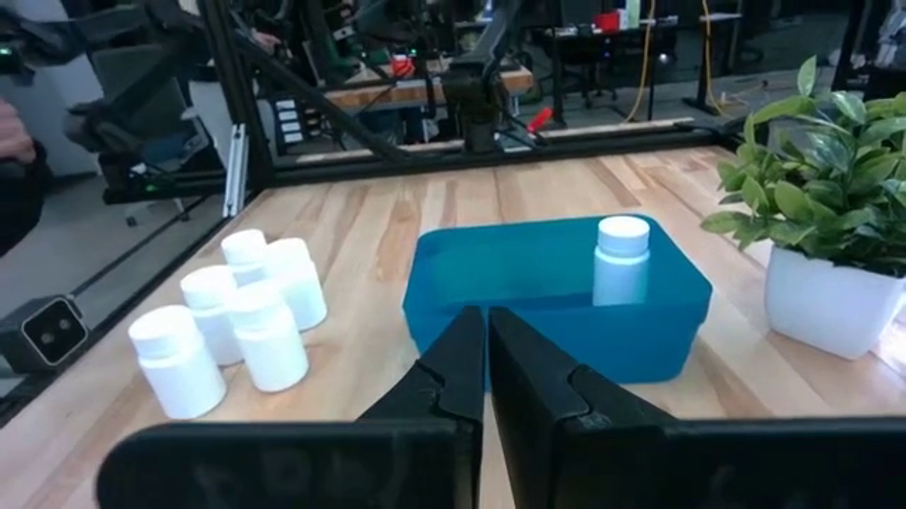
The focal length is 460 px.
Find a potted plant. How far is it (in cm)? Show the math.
Location: (818, 185)
Edge pixels: (774, 328), (859, 99)
Apparent span = √((859 - 774)² + (328 - 99)²) = 244 px
Real span ≈ 15.6 cm
Distance = focal length × real span / apparent span = 460 × 15.6 / 244 = 29.4 cm
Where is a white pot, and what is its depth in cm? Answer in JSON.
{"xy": [831, 304], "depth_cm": 28.5}
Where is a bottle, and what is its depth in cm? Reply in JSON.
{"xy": [177, 362], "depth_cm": 29.7}
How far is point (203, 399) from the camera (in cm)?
31.6
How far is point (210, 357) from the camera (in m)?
0.32
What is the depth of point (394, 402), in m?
0.06
